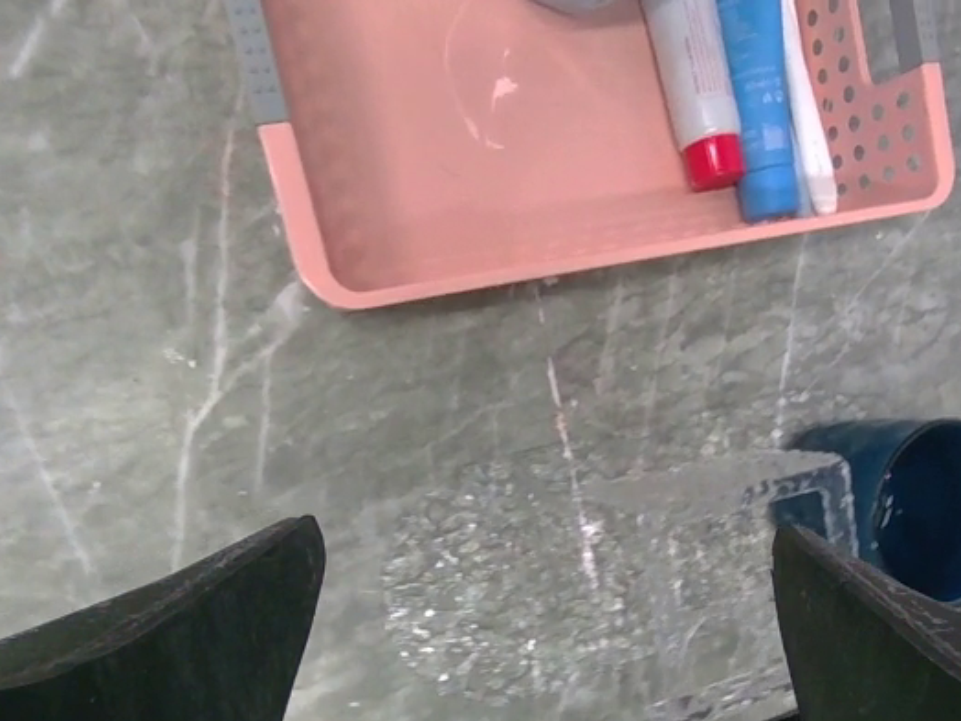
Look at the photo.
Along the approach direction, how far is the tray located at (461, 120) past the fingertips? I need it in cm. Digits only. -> 26.5
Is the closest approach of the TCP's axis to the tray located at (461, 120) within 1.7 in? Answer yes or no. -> no
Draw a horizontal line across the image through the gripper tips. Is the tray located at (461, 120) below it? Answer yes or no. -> no
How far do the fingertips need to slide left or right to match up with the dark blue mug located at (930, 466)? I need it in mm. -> right by 187
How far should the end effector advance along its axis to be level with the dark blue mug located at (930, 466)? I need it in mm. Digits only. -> 169
